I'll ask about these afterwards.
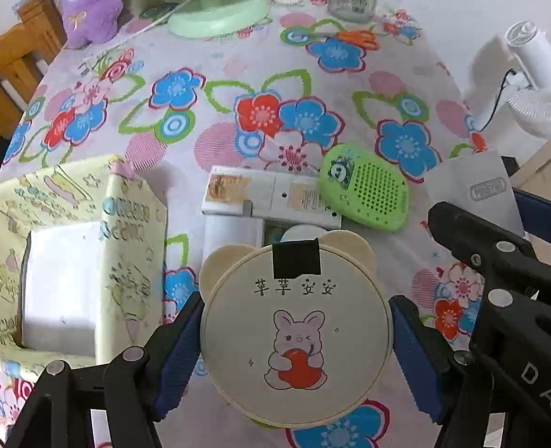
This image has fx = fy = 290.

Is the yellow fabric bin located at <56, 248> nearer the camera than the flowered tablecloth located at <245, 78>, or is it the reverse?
The yellow fabric bin
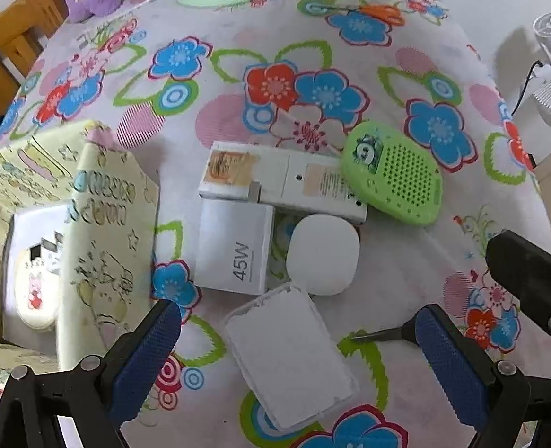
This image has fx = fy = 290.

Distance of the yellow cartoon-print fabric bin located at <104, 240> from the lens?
139mm
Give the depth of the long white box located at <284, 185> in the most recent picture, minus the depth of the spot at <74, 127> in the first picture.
-115mm
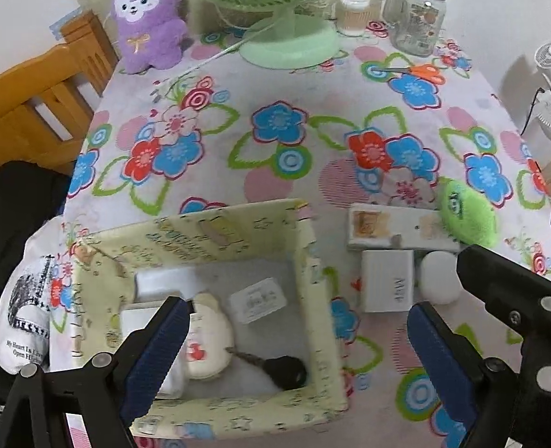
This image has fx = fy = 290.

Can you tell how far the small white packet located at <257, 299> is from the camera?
224mm
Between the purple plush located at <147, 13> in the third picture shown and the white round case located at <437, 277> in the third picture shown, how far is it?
553mm
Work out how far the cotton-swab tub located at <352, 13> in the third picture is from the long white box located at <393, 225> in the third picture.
392mm
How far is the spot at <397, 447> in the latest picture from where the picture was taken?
201mm
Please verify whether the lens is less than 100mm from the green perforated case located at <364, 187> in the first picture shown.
No
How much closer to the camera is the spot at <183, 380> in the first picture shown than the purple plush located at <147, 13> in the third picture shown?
264mm
